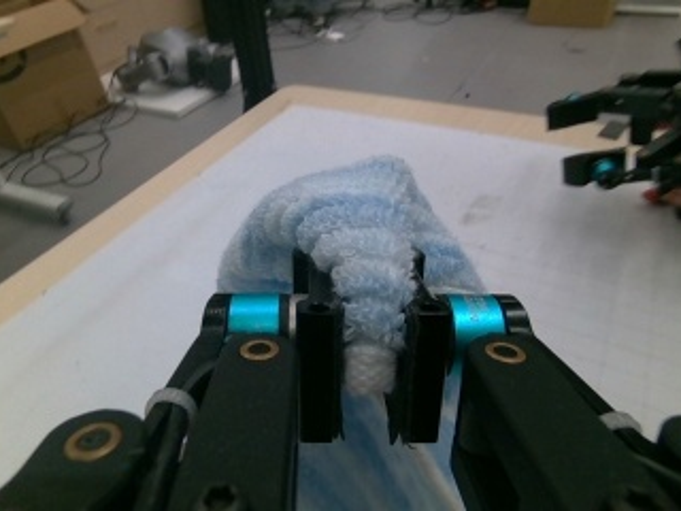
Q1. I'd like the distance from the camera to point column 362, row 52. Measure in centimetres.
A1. around 267.9cm

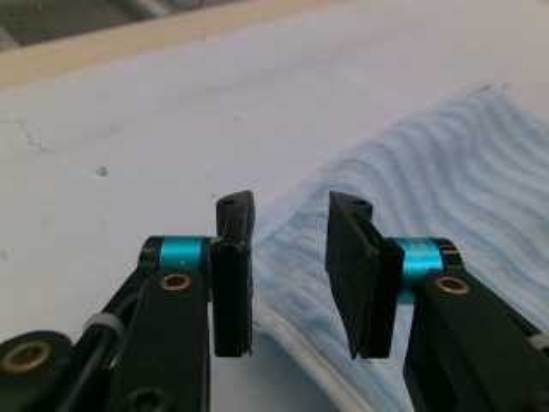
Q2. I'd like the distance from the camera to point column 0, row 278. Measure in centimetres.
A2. around 14.4cm

